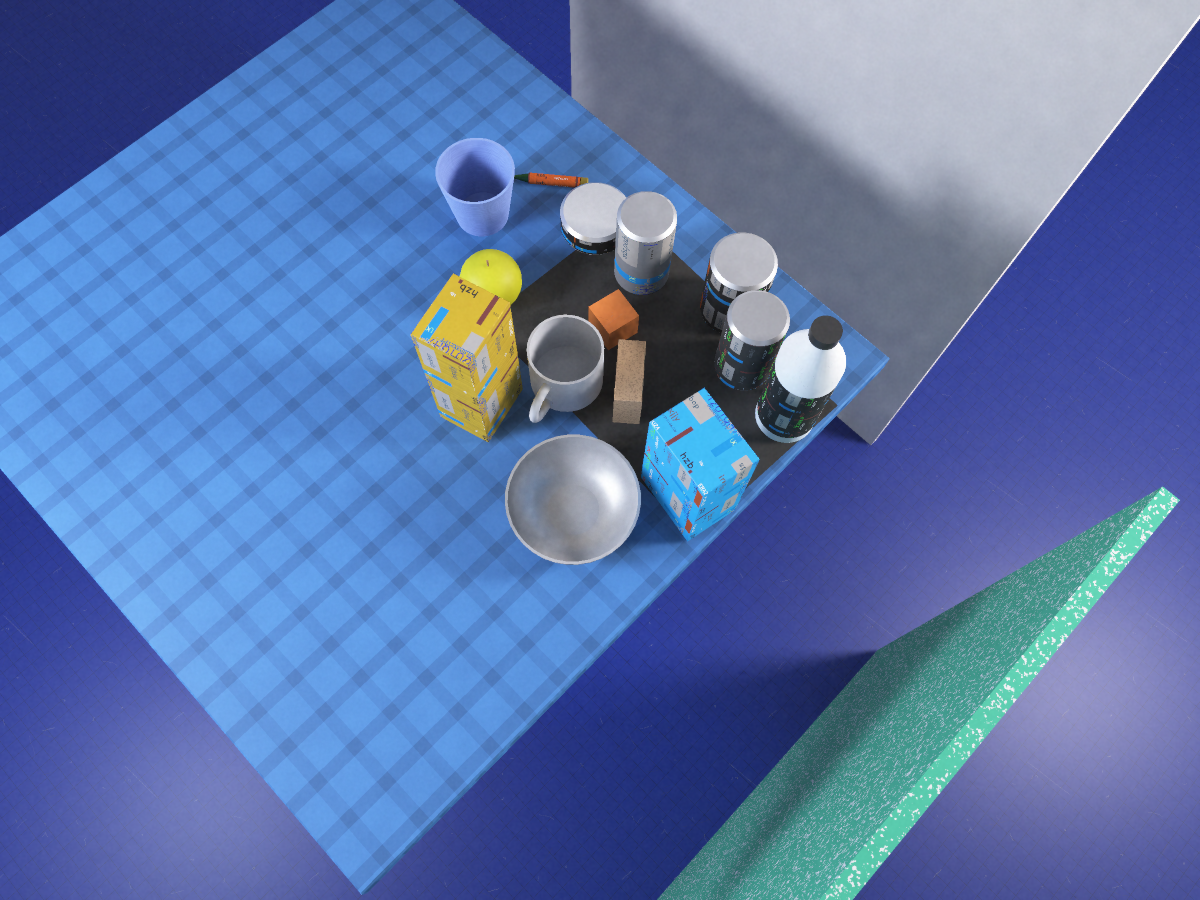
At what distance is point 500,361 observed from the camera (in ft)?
3.296

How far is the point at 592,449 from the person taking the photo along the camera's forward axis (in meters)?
1.077

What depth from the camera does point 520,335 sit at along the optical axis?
1.156m

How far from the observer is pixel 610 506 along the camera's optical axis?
42.49 inches

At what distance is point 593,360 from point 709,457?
0.863 ft

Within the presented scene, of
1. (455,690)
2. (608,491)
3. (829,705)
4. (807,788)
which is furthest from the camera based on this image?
(829,705)

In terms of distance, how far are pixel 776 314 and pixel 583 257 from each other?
276mm

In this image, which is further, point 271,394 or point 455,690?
point 271,394

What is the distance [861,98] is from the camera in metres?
1.383

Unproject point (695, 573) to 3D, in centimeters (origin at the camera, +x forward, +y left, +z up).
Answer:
(197.5, -19.1, -24.8)

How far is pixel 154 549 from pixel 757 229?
3.924 ft

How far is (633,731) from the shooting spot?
1.867 meters

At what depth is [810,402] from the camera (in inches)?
39.55

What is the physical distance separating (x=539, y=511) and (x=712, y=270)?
1.058ft

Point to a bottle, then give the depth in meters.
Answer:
(801,381), 0.972 meters

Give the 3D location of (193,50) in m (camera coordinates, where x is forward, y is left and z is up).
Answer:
(2.417, 0.997, 0.980)

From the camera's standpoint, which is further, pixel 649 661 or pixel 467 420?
pixel 649 661

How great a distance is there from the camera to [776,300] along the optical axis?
103.8 centimetres
